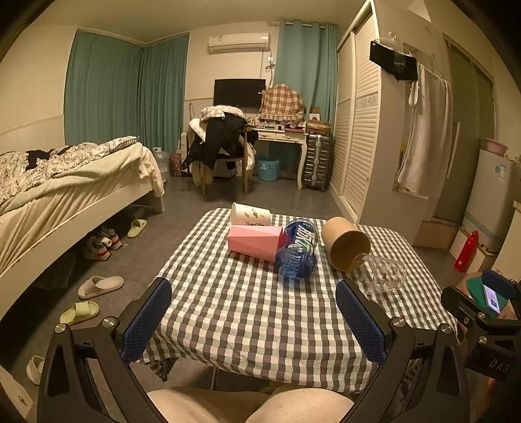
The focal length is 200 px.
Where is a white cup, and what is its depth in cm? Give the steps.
Position in the image: (243, 215)
Opposite edges: (230, 213), (271, 214)
Apparent span = sqrt((271 - 230)^2 + (214 - 213)^2) = 41 px
Physical span: about 8.9 cm
Distance from the camera = focal length * physical span / apparent span = 200 * 8.9 / 41 = 43.4 cm
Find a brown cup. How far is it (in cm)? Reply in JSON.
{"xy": [346, 246], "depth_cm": 37.6}
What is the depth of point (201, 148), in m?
1.71
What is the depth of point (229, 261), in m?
0.37
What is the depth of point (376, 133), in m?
1.06
